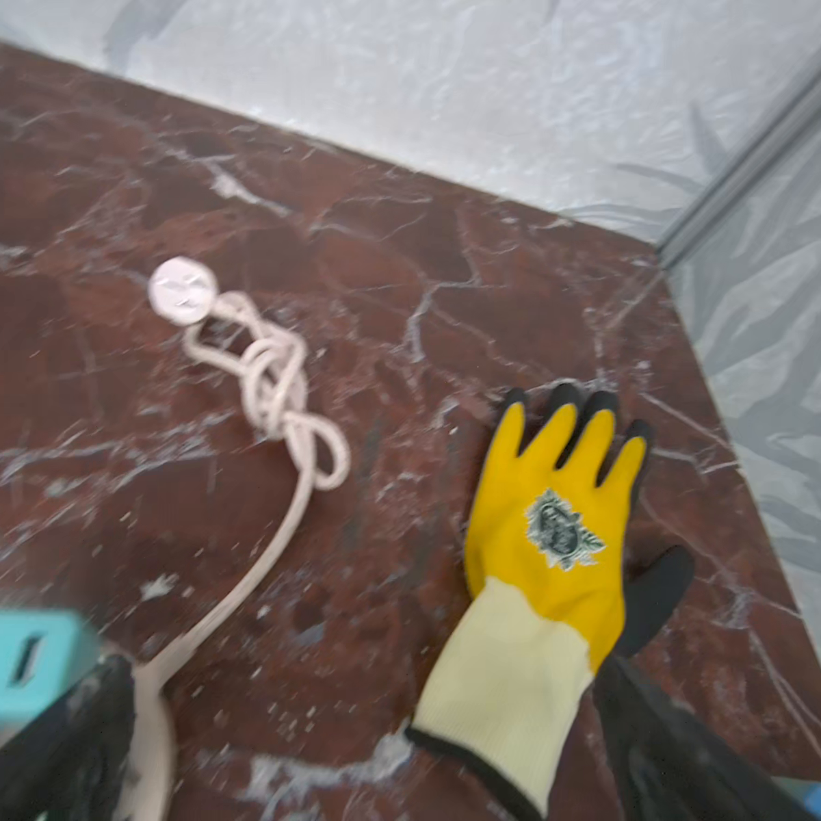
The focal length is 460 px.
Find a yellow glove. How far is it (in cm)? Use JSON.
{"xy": [529, 645], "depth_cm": 21.9}
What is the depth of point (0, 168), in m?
0.326
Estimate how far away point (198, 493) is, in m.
0.249
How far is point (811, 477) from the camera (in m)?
0.368
